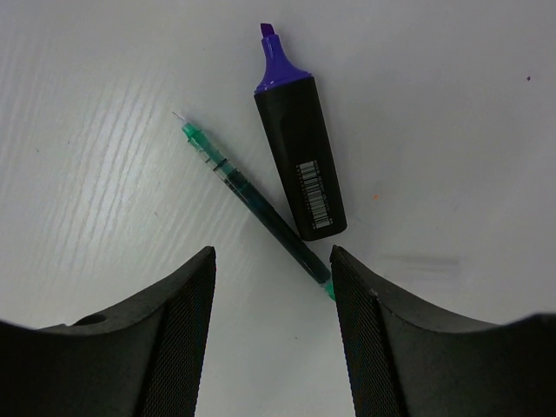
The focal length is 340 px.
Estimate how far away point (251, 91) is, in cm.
15.8
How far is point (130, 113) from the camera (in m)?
0.160
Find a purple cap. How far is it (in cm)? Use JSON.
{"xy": [281, 73], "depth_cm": 14.5}
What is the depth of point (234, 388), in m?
0.199
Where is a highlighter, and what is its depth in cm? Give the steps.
Position in the image: (287, 95)
Edge pixels: (269, 24), (319, 238)
Size in the image = sqrt((319 - 269)^2 + (238 - 24)^2) = 220 px
Physical size ≈ 9.8 cm
Depth = focal length * physical size / size in the image = 340 * 9.8 / 220 = 15.1 cm
